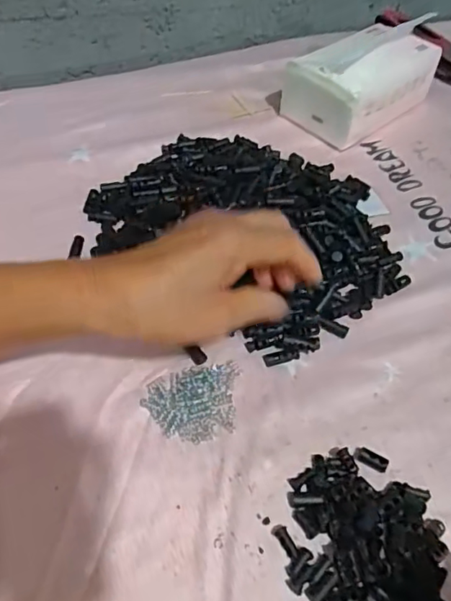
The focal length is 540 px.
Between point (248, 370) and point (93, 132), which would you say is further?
point (93, 132)

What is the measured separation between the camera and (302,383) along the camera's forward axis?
0.383 meters

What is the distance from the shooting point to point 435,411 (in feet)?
1.252

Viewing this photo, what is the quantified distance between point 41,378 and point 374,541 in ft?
0.749

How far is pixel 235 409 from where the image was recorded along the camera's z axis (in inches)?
14.33

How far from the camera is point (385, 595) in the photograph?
0.957ft

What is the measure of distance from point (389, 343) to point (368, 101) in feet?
0.863

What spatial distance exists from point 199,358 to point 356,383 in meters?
0.113

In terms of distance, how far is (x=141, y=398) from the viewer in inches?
14.23

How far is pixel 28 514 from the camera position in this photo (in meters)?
0.307

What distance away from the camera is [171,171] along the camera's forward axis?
47.8 cm

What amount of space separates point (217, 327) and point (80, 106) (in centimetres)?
36.0

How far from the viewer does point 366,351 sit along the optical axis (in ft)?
1.329

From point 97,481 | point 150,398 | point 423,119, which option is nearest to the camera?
point 97,481

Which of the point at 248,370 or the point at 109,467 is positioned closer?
the point at 109,467

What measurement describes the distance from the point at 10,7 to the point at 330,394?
0.720 metres

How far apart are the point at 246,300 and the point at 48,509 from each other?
0.166 metres

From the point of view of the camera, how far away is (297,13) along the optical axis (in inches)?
35.97

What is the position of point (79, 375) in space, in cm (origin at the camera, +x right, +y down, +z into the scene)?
(-9.9, 5.1, 36.6)

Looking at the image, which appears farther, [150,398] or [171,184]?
[171,184]

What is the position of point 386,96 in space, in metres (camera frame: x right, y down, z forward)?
(0.164, -0.209, 0.549)

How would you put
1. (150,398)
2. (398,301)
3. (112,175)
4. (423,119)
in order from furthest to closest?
1. (423,119)
2. (112,175)
3. (398,301)
4. (150,398)

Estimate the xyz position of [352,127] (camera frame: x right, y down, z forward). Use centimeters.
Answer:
(12.6, -17.2, 53.3)
